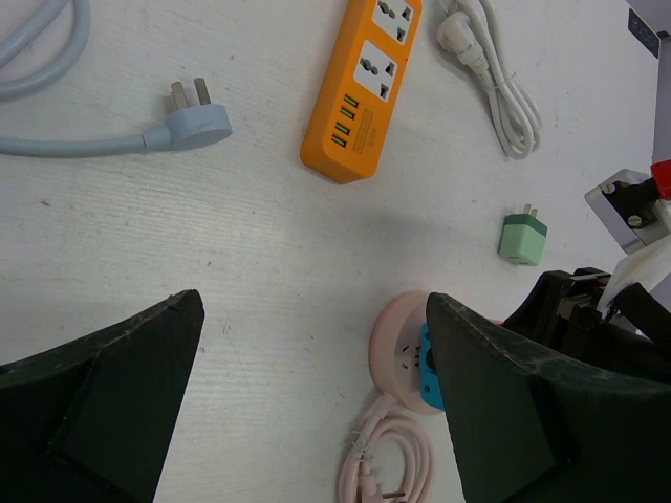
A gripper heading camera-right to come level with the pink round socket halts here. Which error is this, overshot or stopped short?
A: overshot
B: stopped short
B: stopped short
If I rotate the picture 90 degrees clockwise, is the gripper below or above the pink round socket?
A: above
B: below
A: above
